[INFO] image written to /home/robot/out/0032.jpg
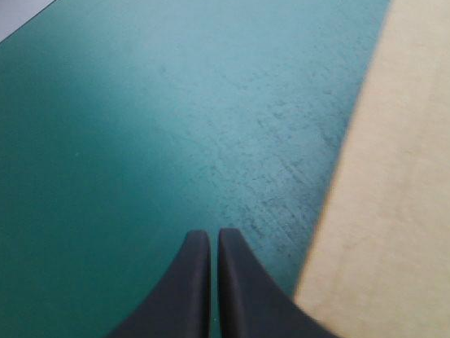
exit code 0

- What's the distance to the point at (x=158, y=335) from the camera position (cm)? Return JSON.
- {"estimate_cm": 6.8}
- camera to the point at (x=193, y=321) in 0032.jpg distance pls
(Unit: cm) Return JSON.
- {"estimate_cm": 7.4}
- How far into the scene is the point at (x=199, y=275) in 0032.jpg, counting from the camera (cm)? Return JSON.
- {"estimate_cm": 9.1}
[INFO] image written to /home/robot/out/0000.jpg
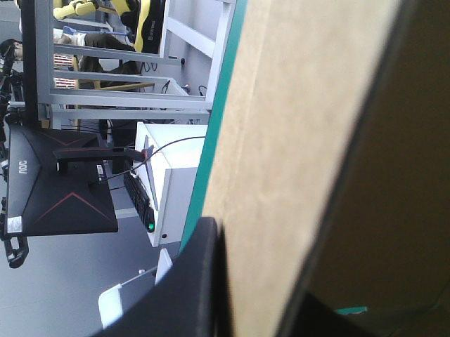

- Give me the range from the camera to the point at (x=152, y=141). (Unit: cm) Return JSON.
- {"estimate_cm": 161.2}
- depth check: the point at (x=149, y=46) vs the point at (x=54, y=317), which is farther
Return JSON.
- {"estimate": "point at (x=149, y=46)"}
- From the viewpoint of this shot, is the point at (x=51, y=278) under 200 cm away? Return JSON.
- {"estimate": false}
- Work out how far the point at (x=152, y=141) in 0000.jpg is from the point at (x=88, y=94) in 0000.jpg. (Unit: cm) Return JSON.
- {"estimate_cm": 49.4}
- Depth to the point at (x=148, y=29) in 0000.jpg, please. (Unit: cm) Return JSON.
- {"estimate_cm": 294.1}
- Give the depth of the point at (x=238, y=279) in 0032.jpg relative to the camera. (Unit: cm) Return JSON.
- {"estimate_cm": 8.8}
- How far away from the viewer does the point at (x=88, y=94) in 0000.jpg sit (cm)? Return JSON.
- {"estimate_cm": 182.1}
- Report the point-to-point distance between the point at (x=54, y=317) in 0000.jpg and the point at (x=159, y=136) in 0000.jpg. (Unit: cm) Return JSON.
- {"estimate_cm": 159.3}
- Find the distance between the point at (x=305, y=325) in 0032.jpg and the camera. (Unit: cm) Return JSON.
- {"estimate_cm": 7.2}
